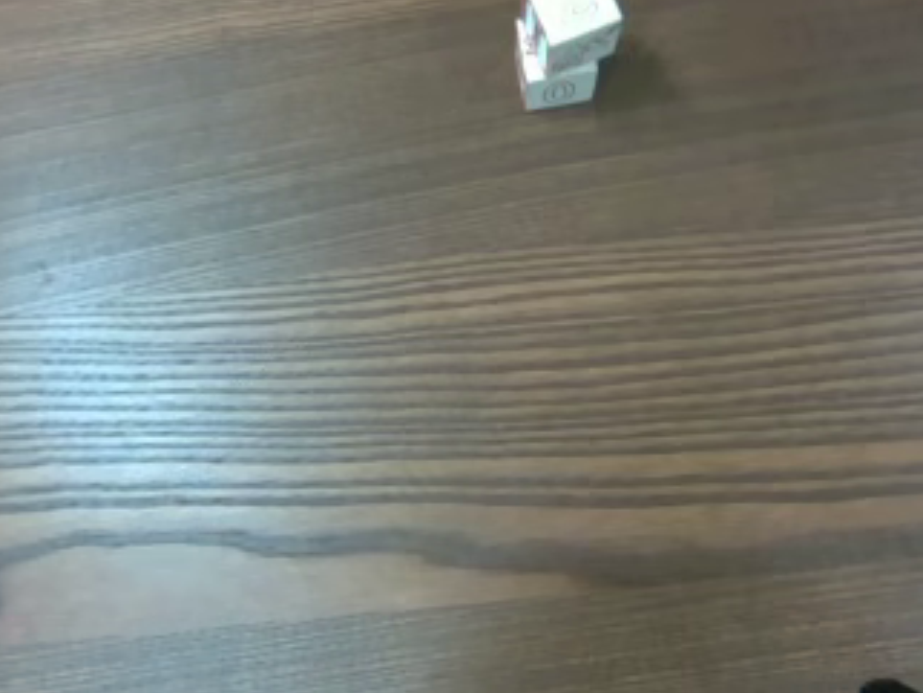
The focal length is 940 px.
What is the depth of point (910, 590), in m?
0.38
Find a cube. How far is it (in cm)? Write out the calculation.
Position in the image: (567, 10)
Edge pixels: (530, 33), (613, 0)
Apparent size = √((613 - 530)² + (33 - 0)²) = 89 px
Physical size ≈ 3.4 cm
Depth = focal length · physical size / apparent size = 940 · 3.4 / 89 = 35.9 cm
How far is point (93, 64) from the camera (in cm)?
44.9
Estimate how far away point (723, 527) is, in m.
0.39
